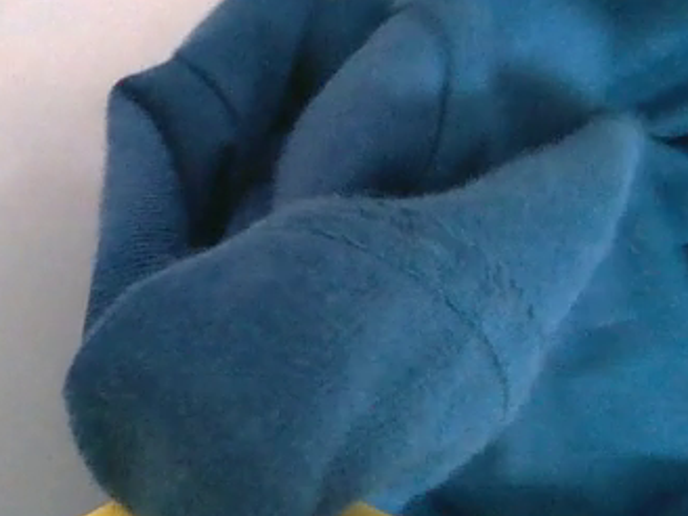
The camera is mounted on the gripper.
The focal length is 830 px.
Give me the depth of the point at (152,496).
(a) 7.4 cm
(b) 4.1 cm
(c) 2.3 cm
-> (a)
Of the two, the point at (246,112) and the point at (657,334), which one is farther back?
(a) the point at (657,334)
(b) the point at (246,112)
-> (a)
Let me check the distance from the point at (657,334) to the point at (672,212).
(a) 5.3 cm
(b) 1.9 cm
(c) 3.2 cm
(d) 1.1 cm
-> (c)
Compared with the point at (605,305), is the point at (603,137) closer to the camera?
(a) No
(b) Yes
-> (b)
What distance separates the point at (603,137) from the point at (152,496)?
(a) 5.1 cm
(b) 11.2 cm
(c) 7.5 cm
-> (b)
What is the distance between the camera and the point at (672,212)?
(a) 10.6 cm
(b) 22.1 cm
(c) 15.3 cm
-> (b)
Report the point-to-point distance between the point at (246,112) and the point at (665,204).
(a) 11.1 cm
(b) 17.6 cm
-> (a)
